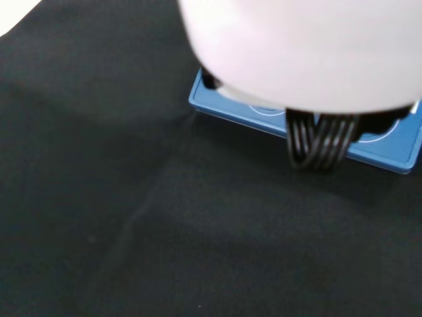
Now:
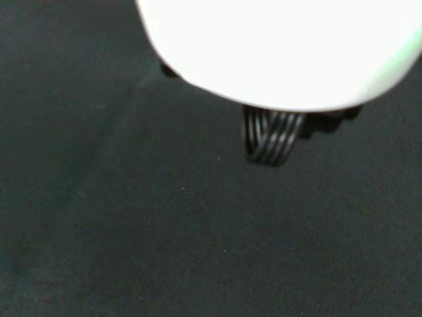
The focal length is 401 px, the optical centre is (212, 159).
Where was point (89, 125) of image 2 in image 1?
[84, 254]
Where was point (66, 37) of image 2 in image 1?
[77, 163]
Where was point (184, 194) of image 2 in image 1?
out of view
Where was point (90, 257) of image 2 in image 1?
out of view
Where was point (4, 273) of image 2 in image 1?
out of view
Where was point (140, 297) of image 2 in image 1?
out of view
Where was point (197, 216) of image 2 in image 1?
out of view
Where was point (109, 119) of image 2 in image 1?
[104, 250]
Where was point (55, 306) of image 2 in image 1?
out of view
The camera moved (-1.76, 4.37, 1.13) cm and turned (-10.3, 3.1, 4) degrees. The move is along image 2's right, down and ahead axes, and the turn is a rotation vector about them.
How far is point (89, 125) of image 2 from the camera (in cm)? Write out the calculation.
In image 1: (84, 254)
Lens distortion: small
Without the rotation = (84, 254) rotated by (10.3, -3.1, -4) degrees = (68, 191)
Parallax in y = 191 - 125 = 66 px
Pixels from centre = 191 - 159 = 32 px
Depth = (focal length * move down - pixels from centre * move ahead) / parallax = (401 * 4.37 - 32 * 1.13) / 66 = (1752.37 - 36.16) / 66 = 1716.21 / 66 = 26.0 cm
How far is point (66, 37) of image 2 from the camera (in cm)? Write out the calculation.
In image 1: (77, 163)
Lens distortion: small
Without the rotation = (77, 163) rotated by (10.3, -3.1, -4) degrees = (49, 100)
Parallax in y = 100 - 37 = 63 px
Pixels from centre = 100 - 159 = -59 px
Depth = (focal length * move down - pixels from centre * move ahead) / parallax = (401 * 4.37 - (-59) * 1.13) / 63 = (1752.37 - (-66.67)) / 63 = 1819.04 / 63 = 28.9 cm
